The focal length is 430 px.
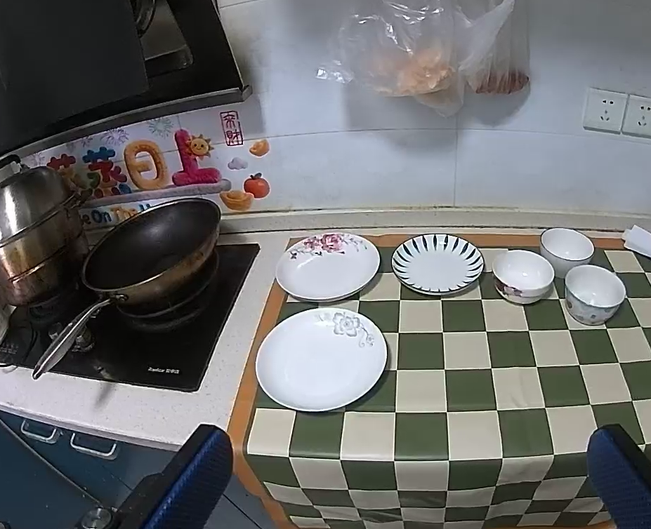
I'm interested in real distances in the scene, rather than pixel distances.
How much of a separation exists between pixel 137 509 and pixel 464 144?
0.86 meters

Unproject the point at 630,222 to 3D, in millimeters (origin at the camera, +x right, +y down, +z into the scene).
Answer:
(705, -114, 823)

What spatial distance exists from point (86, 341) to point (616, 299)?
103.6 cm

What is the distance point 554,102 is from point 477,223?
32.4 centimetres

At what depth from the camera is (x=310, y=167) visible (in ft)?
3.03

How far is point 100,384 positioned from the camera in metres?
0.73

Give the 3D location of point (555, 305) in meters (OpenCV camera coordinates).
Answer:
(0.413, 0.071, 0.698)

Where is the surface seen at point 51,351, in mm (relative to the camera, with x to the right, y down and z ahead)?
(-441, 123, 573)

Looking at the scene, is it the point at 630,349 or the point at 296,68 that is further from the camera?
the point at 296,68

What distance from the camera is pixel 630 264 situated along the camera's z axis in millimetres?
748

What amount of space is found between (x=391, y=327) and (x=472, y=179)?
37.8cm

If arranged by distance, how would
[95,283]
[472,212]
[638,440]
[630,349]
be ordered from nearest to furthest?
[638,440] < [630,349] < [95,283] < [472,212]

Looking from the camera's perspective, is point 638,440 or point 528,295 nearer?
point 638,440

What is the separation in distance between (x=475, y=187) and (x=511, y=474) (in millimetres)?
595

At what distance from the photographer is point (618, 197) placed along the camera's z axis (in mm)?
806

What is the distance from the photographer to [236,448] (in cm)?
58.9

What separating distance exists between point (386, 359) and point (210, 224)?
43.2 cm

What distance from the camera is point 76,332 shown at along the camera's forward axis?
605 mm

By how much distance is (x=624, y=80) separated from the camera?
25.18 inches

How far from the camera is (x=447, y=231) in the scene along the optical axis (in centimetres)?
92.0

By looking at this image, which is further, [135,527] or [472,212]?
[472,212]

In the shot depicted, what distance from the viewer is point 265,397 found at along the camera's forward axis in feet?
2.15

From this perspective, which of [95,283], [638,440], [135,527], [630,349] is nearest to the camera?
[135,527]
